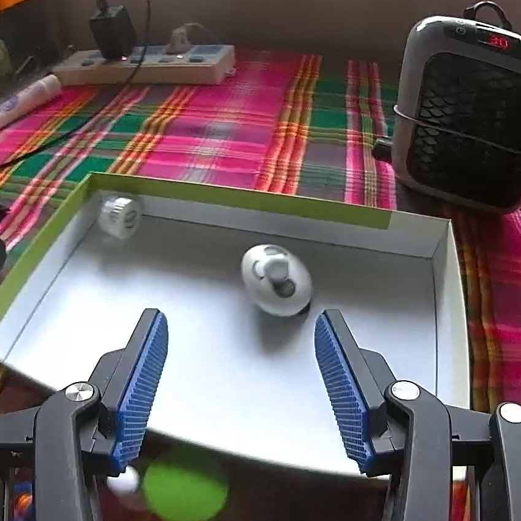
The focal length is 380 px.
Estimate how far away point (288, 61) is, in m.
0.47
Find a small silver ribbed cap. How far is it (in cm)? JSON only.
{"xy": [119, 215], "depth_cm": 23.6}
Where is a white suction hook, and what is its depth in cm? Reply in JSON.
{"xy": [276, 280], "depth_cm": 19.5}
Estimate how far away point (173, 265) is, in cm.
23.3
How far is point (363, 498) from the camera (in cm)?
13.0
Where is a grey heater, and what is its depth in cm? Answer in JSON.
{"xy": [478, 115], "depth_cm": 20.1}
